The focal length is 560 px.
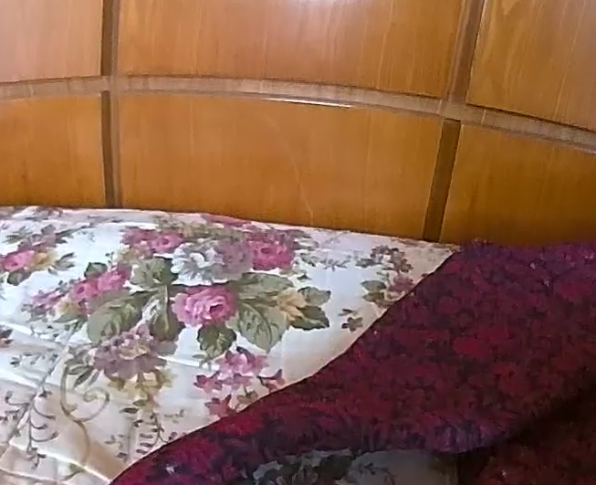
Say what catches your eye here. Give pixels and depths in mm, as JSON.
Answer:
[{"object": "glossy wooden wardrobe", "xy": [308, 26], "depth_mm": 578}]

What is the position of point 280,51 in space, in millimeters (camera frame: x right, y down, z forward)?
(-25, -210, 595)

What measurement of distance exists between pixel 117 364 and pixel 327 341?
15.7 cm

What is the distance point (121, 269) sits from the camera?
0.498 m

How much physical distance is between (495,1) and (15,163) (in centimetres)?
62.3

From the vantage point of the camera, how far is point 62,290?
1.551ft

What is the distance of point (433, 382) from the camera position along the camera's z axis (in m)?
0.327

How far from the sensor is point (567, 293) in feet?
1.314

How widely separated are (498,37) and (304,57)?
20.5cm

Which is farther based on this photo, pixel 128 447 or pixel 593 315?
pixel 593 315

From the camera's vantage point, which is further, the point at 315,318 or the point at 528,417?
the point at 315,318

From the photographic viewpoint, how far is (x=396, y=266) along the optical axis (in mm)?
512

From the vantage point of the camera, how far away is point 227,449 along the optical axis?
229mm

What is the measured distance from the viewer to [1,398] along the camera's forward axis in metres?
0.344

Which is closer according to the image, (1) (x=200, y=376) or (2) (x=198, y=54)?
(1) (x=200, y=376)

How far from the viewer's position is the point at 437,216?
0.636 metres

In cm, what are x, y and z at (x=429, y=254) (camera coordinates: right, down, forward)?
(12.9, 1.0, 54.5)

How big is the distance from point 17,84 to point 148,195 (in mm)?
244
